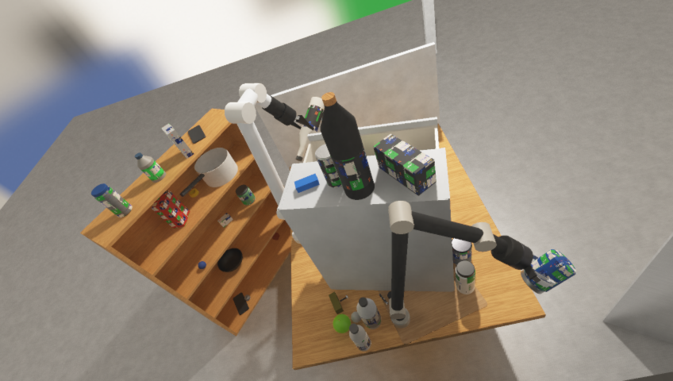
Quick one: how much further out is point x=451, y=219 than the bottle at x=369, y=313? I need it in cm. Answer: That's about 30.2 cm.
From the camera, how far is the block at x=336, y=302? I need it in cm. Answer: Depth: 129.3 cm.
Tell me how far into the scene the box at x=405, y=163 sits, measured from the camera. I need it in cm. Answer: Looks like 84.0 cm.
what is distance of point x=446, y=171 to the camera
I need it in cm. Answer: Roughly 89.7 cm.
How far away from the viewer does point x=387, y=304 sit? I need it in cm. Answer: 125.7 cm, roughly.
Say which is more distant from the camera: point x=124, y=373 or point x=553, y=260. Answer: Point x=124, y=373 lies farther out.
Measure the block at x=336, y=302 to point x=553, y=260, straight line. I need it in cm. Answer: 75.6 cm
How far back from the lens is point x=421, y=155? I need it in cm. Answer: 84.3 cm, roughly.
